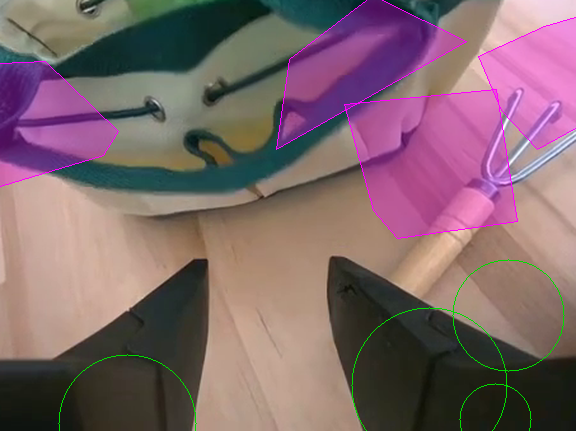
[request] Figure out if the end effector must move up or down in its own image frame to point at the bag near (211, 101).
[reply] up
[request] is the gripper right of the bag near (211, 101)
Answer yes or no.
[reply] yes
